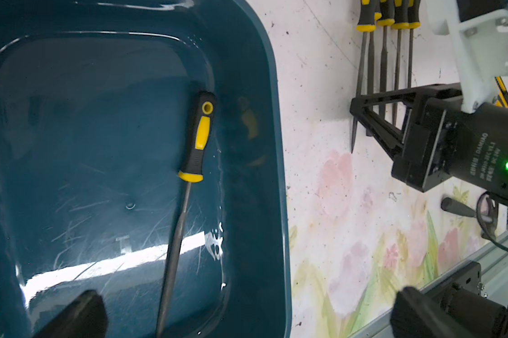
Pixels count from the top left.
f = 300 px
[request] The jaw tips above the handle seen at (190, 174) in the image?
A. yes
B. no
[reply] B
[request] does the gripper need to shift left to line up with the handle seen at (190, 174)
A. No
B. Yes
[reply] B
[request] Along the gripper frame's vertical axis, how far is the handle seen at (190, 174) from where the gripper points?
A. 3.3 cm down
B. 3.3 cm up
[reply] A
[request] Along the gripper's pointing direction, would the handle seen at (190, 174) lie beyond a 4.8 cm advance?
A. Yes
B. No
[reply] A
